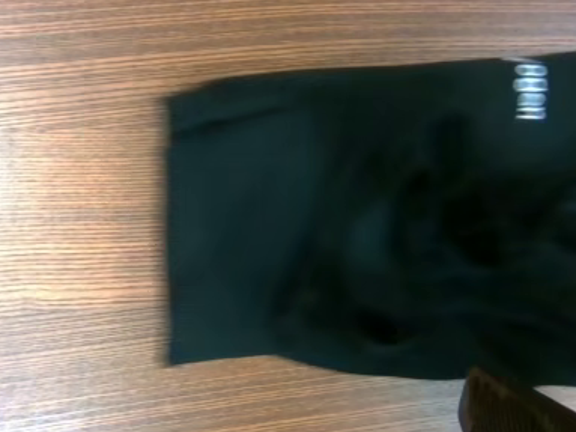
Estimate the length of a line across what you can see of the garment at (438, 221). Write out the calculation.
Physical span ~ 20.0 cm
Edge pixels: (438, 63), (438, 378)
Span in the image = 378 - 63 = 315 px
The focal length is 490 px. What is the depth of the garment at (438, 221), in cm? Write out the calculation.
Distance from the camera = focal length * physical span / span in the image = 490 * 20.0 / 315 = 31.1 cm
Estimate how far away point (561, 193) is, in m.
0.31
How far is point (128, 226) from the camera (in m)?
0.28
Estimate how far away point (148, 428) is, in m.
0.30
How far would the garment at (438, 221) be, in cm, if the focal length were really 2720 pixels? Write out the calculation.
Distance from the camera = focal length * physical span / span in the image = 2720 * 20.0 / 315 = 172.7 cm
